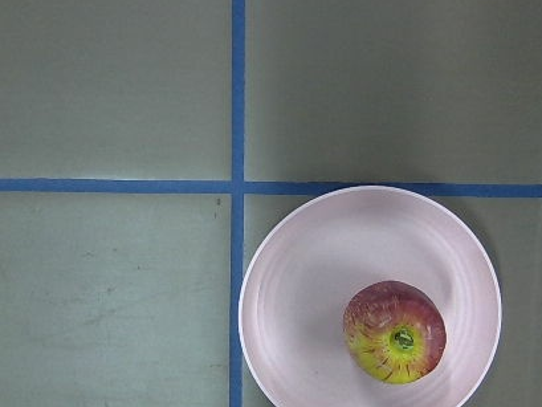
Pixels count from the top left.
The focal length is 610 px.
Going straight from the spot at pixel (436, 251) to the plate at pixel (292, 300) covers one hundred nineteen millimetres.
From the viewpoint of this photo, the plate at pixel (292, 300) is four hundred eighty-three millimetres away.
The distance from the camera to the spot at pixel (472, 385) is four hundred sixty-eight millimetres.
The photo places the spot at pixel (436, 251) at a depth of four hundred seventy-eight millimetres.
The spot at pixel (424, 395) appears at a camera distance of four hundred eighty-one millimetres.
